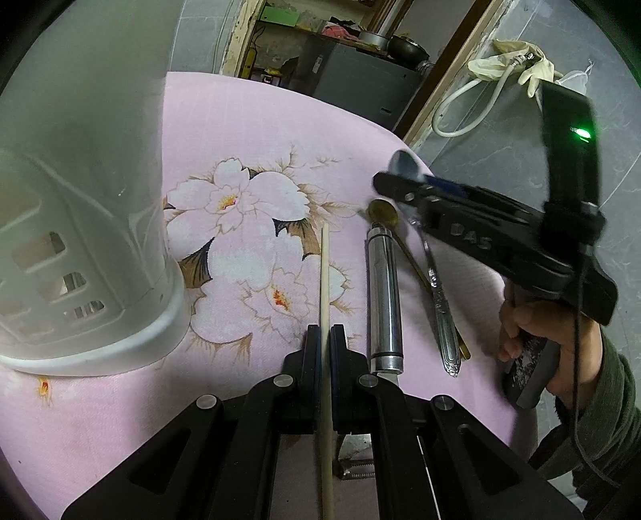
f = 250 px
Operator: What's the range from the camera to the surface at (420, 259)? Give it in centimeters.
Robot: approx. 19.0 cm
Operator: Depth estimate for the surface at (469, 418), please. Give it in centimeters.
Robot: approx. 5.3 cm
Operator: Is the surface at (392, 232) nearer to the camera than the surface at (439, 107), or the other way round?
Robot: the surface at (392, 232)
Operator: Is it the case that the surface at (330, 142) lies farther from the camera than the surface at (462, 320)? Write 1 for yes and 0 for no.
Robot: 1
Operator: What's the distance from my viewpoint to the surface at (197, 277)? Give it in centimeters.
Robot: approx. 11.6 cm
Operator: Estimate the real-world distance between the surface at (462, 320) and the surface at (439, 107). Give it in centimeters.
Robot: approx. 73.8 cm
